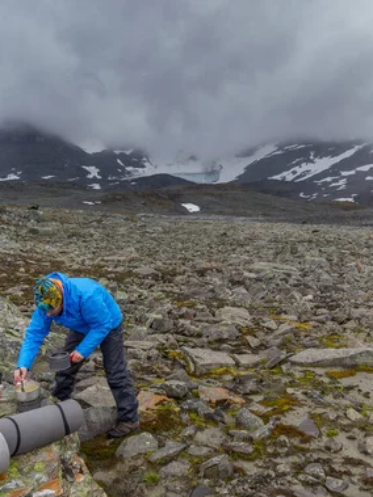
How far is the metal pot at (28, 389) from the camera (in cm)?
491.4
